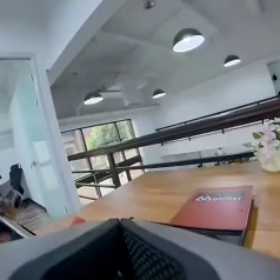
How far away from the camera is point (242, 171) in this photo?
0.667 metres

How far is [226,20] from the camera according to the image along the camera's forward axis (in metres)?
4.517

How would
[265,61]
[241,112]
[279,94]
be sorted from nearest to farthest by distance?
[241,112], [265,61], [279,94]

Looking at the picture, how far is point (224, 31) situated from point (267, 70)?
1.998 meters

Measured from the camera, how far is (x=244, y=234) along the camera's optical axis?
0.761 ft

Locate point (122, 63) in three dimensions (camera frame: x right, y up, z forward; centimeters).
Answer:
(-55.0, 255.8, 565.9)

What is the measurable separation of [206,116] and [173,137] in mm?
6140

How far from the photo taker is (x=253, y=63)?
5434 millimetres

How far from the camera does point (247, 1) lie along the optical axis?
12.056 ft

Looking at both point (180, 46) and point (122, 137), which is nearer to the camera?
point (180, 46)

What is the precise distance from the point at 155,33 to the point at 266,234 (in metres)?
5.173

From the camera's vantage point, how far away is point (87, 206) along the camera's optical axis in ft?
2.478

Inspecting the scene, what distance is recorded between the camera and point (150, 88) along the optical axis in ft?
23.293

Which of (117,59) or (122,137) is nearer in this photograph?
(117,59)

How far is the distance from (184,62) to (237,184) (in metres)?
6.685

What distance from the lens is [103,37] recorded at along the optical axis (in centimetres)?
381.5

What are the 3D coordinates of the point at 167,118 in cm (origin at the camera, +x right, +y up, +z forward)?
(121.9, 95.1, 773.0)
